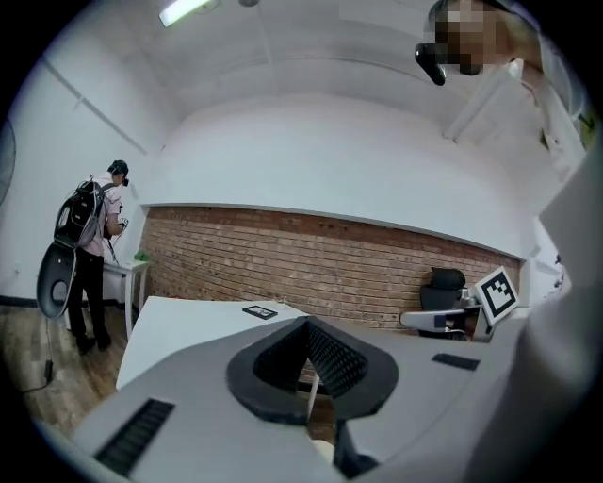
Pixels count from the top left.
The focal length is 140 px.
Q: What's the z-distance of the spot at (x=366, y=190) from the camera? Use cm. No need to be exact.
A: Somewhere near 98 centimeters.
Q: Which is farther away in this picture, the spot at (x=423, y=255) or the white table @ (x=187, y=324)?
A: It's the spot at (x=423, y=255).
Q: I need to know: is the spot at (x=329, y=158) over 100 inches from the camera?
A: no
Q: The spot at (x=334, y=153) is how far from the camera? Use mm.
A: Roughly 1059 millimeters.
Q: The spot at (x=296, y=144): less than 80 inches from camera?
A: yes
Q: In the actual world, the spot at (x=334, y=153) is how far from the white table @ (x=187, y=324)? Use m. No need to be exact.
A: Roughly 1.42 meters.
